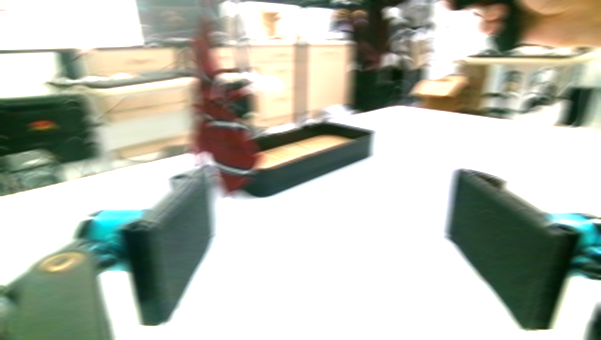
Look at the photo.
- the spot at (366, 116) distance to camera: 0.646m
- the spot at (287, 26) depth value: 3.119m
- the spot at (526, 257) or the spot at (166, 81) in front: the spot at (526, 257)
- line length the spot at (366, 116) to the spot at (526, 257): 0.602m
